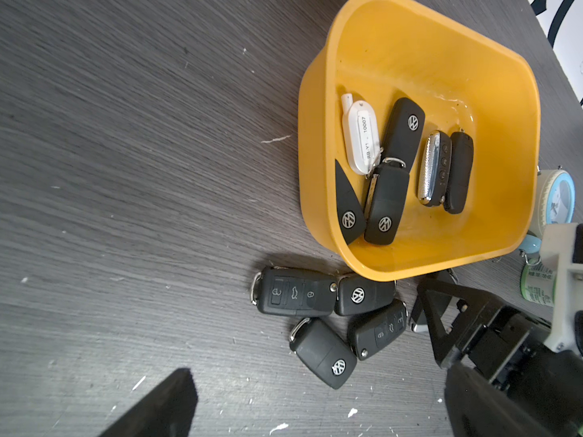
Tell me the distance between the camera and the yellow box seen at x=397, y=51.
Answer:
Its depth is about 0.207 meters.
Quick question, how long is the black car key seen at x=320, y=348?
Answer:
Maybe 0.064 meters.
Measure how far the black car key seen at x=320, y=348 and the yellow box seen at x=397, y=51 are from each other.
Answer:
My estimate is 0.225 meters.
